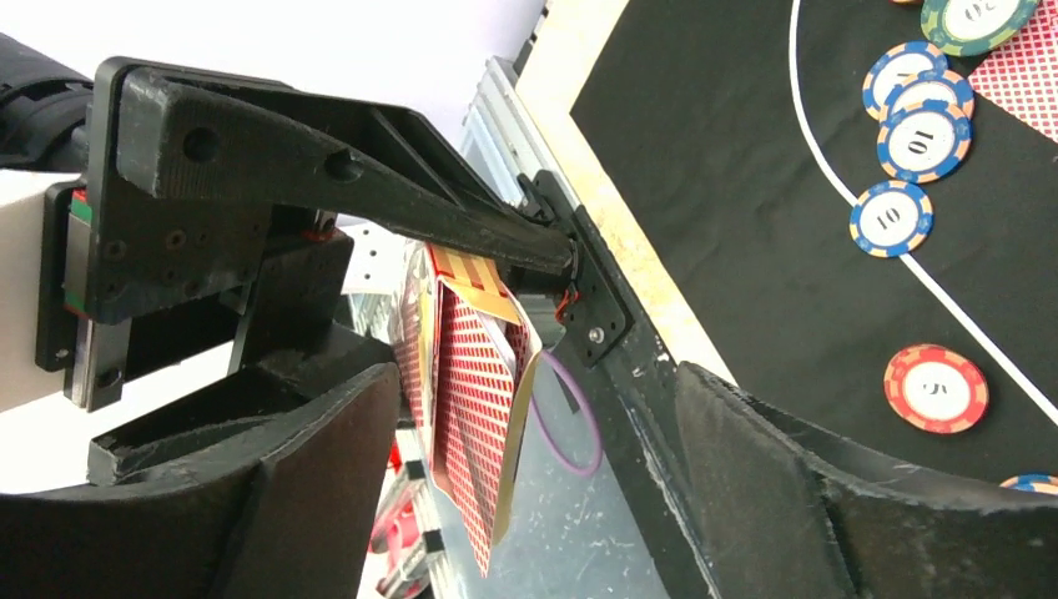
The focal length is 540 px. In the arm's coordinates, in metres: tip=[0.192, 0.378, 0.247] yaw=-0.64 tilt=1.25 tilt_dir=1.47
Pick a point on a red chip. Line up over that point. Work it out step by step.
Red chip: pixel (935, 381)
Going straight down, the gripper lands at: (532, 402)
Error right in the picture ~ 0.014 m
Error up in the picture ~ 0.004 m
Picture right, in the arm's axes = (cos(yaw), sin(yaw)) = (cos(-0.64), sin(-0.64)) = (0.802, -0.597)
Picture up, in the arm's axes = (-sin(yaw), cos(yaw)) = (0.597, 0.802)
Move = error right * picture right + error up * picture up = 0.014 * (0.802, -0.597) + 0.004 * (0.597, 0.802) = (0.014, -0.005) m
Target = tip + move = (0.192, 0.378) + (0.014, -0.005) = (0.206, 0.373) m
Distance to move = sqrt(0.014**2 + (-0.005)**2) = 0.015 m
Lined up already (within 0.02 m)? 0.015 < 0.02, so yes
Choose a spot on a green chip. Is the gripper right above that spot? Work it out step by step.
Green chip: pixel (967, 25)
Going straight down, the gripper lands at: (532, 402)
Error right in the picture ~ 0.047 m
Error up in the picture ~ 0.162 m
Picture right, in the arm's axes = (cos(yaw), sin(yaw)) = (cos(-0.64), sin(-0.64)) = (0.802, -0.597)
Picture up, in the arm's axes = (-sin(yaw), cos(yaw)) = (0.597, 0.802)
Move = error right * picture right + error up * picture up = 0.047 * (0.802, -0.597) + 0.162 * (0.597, 0.802) = (0.134, 0.102) m
Target = tip + move = (0.192, 0.378) + (0.134, 0.102) = (0.326, 0.480) m
Distance to move = sqrt(0.134**2 + 0.102**2) = 0.168 m
Lined up (within 0.02 m)? 0.168 >= 0.02, so no
